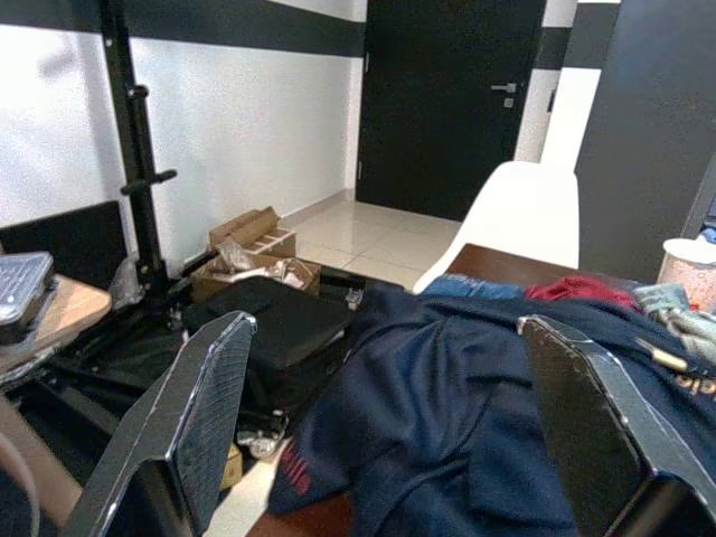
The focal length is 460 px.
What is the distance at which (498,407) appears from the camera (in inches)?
10.68

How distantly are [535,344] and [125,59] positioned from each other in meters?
1.34

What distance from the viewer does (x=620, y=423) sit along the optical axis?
7.3 centimetres

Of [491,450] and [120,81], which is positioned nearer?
[491,450]

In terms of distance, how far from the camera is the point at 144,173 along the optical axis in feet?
4.12

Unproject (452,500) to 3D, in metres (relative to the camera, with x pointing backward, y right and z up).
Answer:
(-0.249, 0.049, -0.127)

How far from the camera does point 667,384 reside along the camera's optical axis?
0.31 m

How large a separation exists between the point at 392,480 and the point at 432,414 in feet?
0.15

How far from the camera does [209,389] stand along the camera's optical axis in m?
0.08

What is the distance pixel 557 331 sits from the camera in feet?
0.33

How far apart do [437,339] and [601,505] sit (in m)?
0.27

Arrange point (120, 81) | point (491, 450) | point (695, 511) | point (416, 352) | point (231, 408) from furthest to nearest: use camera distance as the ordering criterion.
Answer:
point (120, 81)
point (416, 352)
point (491, 450)
point (231, 408)
point (695, 511)

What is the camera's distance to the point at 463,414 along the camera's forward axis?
0.924 ft

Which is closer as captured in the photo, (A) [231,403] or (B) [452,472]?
(A) [231,403]

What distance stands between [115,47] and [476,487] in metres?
1.28

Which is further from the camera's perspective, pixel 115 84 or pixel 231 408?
pixel 115 84

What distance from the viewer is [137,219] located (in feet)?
4.13

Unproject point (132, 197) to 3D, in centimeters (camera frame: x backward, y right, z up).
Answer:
(-124.2, -62.7, 19.4)

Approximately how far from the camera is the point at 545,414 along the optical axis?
0.10m

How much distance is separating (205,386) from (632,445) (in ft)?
0.23

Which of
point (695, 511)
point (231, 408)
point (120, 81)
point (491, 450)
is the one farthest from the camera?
point (120, 81)

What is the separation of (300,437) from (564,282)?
31.6 centimetres

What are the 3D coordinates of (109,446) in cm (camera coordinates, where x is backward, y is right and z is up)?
(-7.0, -3.9, -2.8)
